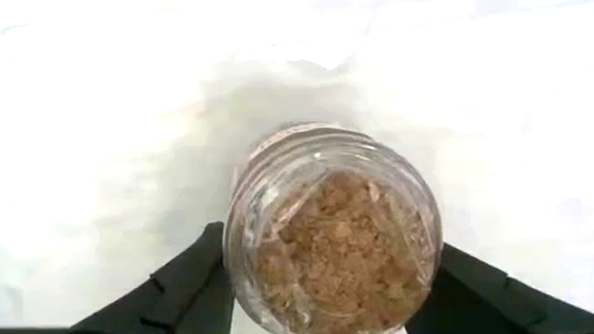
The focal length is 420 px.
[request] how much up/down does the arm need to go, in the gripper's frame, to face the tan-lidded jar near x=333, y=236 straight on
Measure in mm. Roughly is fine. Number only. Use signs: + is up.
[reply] 19
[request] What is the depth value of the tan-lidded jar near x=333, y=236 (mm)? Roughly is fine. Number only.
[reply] 75
